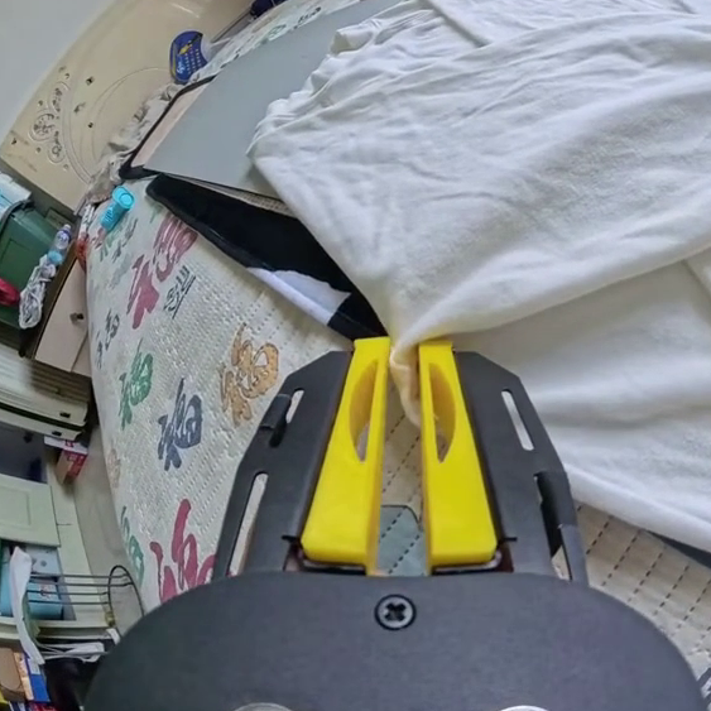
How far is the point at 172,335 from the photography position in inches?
26.59

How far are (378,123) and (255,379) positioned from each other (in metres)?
0.396

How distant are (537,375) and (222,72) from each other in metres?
2.306

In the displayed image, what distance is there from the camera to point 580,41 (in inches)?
11.13

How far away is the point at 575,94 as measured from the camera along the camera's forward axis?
27.5cm

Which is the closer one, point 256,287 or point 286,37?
point 256,287

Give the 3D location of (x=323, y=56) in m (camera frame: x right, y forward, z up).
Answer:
(-0.115, 0.762, 0.810)

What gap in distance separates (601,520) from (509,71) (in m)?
0.518

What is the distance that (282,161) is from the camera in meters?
0.552

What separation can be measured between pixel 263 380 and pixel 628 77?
57.8 centimetres

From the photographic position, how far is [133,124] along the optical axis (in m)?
2.200

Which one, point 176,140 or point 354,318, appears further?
point 176,140

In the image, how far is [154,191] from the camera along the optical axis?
1.224 meters

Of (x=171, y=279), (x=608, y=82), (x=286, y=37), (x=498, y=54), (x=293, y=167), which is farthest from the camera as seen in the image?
(x=286, y=37)

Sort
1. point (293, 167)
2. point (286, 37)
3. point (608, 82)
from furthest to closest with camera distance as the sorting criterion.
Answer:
point (286, 37)
point (293, 167)
point (608, 82)

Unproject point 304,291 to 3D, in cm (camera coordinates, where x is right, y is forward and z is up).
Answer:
(-6.4, 43.6, 7.9)

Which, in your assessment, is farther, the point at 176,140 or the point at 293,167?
the point at 176,140

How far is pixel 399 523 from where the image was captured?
307 millimetres

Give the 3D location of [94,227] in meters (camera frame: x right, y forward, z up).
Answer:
(-1.742, 1.903, 0.787)

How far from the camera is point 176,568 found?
462 millimetres

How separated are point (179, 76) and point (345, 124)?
3164mm

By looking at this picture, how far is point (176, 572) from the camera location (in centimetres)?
45.9

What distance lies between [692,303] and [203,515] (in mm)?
602
